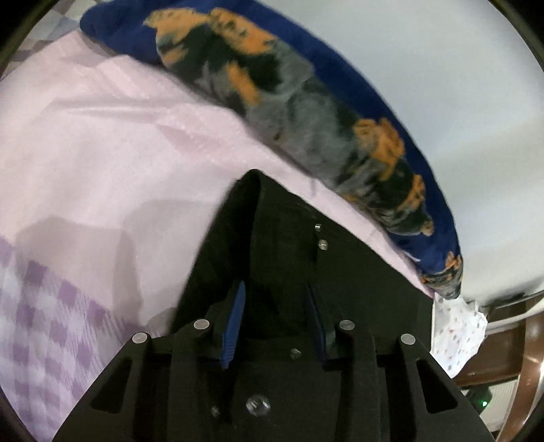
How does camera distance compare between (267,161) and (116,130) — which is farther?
(267,161)

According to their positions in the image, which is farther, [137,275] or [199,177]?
[199,177]

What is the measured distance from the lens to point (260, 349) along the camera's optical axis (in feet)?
0.41

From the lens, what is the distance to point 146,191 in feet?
0.36

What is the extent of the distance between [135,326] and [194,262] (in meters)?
0.06

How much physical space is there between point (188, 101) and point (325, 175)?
155 mm

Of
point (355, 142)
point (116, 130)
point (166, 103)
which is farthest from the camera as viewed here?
point (355, 142)

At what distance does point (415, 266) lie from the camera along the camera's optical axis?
0.40m

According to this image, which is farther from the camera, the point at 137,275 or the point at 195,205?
the point at 195,205

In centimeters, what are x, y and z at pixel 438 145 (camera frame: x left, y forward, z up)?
(-30.2, 27.0, 15.6)

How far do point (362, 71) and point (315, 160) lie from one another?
187mm

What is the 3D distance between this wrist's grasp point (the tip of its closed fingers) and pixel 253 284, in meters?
0.01

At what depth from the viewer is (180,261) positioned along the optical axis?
0.390 feet

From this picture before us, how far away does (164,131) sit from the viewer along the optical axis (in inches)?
4.79

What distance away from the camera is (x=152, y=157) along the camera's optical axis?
11.5 cm

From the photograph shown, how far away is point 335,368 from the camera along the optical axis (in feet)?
0.21

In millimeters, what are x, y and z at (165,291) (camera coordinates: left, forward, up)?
(64, 109, -36)

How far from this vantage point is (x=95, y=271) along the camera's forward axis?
8.3cm

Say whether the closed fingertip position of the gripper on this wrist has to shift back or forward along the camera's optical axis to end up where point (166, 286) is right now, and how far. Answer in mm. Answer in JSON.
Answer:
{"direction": "back", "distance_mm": 20}

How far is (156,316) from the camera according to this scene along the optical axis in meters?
0.10

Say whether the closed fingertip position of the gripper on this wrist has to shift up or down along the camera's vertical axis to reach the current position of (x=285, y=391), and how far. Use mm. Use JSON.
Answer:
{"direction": "down", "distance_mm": 89}

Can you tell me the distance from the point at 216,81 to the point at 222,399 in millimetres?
231

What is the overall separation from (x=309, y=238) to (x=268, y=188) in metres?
0.06

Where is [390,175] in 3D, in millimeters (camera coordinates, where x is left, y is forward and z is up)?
(-132, 203, 61)

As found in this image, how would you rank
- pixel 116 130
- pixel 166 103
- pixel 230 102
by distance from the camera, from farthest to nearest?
1. pixel 230 102
2. pixel 166 103
3. pixel 116 130

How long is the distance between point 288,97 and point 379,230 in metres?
0.24

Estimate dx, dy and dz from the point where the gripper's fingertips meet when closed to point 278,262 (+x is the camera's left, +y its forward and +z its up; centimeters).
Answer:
(-0.4, 1.8, 1.2)
